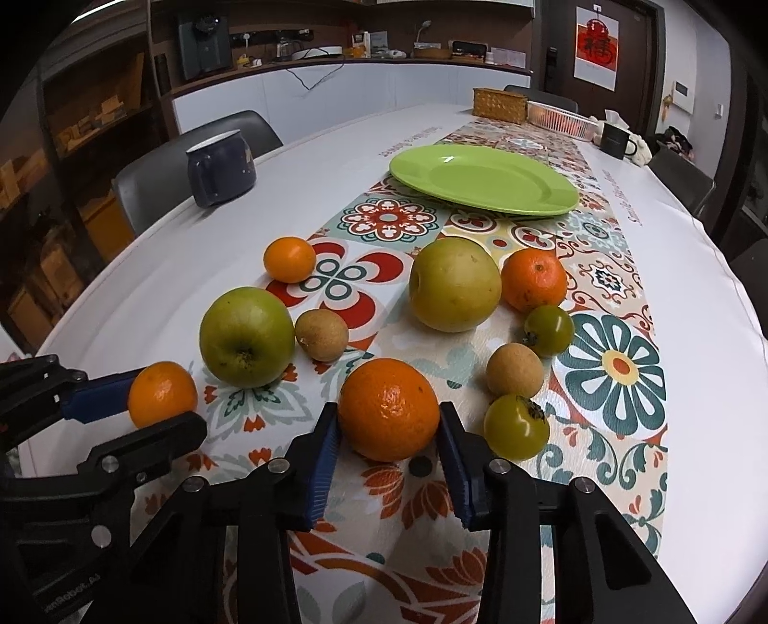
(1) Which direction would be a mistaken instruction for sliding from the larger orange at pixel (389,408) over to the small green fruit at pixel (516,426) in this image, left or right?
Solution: left
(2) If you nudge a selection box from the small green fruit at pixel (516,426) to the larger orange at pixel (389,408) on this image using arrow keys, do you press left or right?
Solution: left
